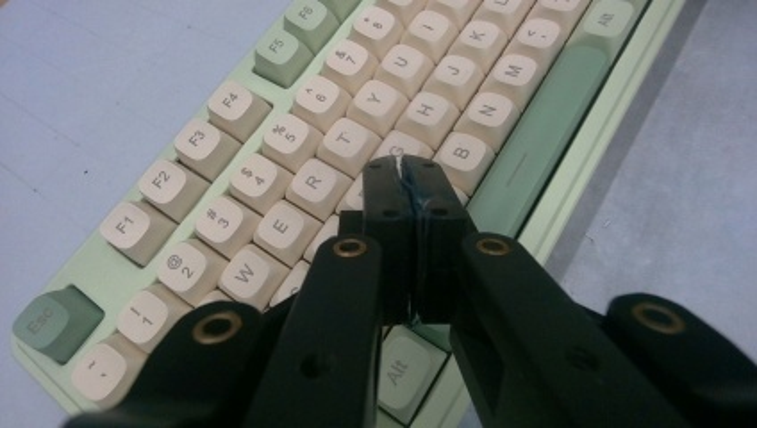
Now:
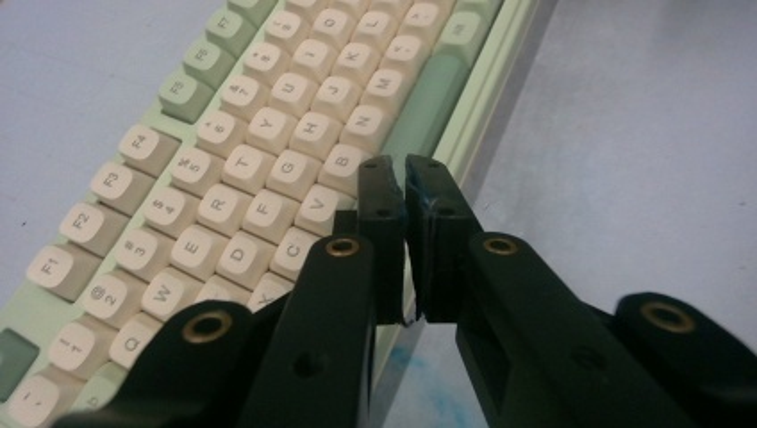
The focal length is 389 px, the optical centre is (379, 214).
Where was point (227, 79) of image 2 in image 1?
[330, 43]
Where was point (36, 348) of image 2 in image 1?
[101, 311]
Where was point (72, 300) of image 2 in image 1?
[143, 264]
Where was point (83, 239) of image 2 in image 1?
[161, 200]
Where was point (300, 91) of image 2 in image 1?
[415, 67]
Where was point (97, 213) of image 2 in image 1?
[179, 173]
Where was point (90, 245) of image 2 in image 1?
[167, 207]
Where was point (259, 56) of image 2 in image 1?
[371, 21]
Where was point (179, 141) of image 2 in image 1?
[270, 106]
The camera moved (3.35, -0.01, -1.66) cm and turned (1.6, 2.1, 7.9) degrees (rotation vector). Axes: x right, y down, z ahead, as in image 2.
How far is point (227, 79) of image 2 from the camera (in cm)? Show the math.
Same point in image 1: (330, 43)
Lens distortion: small
Without the rotation = (330, 43) rotated by (-1.6, -2.1, -7.9) degrees = (294, 64)
Disparity in x = 294 − 227 = 67 px
Pixels from centre = 294 − 379 = -85 px
Depth = (focal length × move right − pixels from centre × move ahead) / disparity = (389 × 3.35 − (-85) × (-1.66)) / 67 = (1303.15 − 141.1) / 67 = 1162.05 / 67 = 17.3 cm
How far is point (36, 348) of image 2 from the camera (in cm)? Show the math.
Same point in image 1: (101, 311)
Lens distortion: small
Without the rotation = (101, 311) rotated by (-1.6, -2.1, -7.9) degrees = (94, 365)
Disparity in x = 94 − 36 = 58 px
Pixels from centre = 94 − 379 = -285 px
Depth = (focal length × move right − pixels from centre × move ahead) / disparity = (389 × 3.35 − (-285) × (-1.66)) / 58 = (1303.15 − 473.1) / 58 = 830.05 / 58 = 14.3 cm
